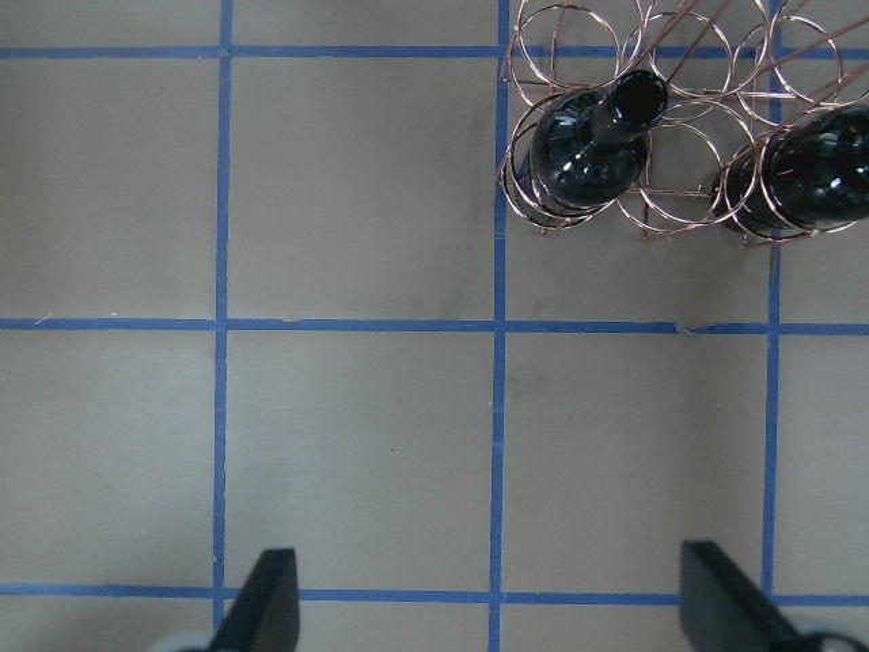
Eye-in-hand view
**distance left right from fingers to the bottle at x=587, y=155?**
Just about 7 centimetres right.

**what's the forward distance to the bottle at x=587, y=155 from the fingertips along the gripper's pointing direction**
21 centimetres forward.

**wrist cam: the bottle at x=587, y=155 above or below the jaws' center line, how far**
Nudge it 14 centimetres up.

